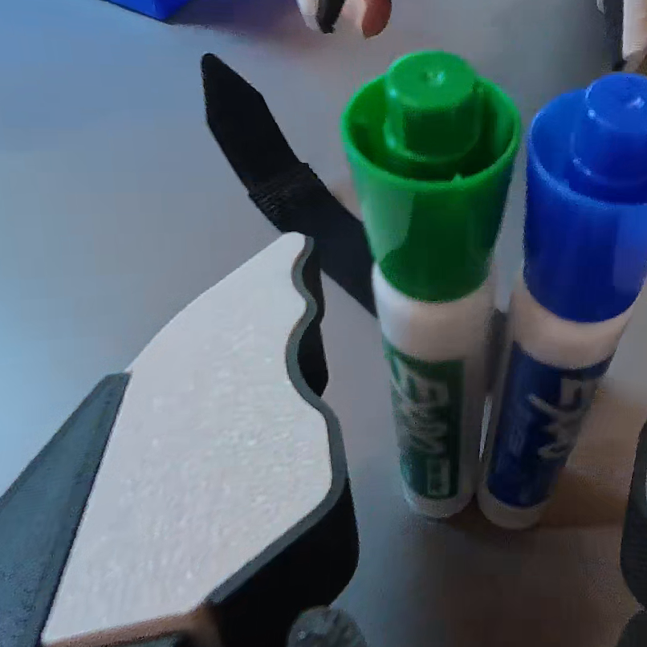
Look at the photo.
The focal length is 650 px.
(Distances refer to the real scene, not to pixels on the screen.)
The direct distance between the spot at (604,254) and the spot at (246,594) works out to 0.050 m.
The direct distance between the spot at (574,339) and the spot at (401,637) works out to 0.096 m.
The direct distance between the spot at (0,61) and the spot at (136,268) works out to 0.119 m.
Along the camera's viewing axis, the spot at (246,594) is 0.070 m out.
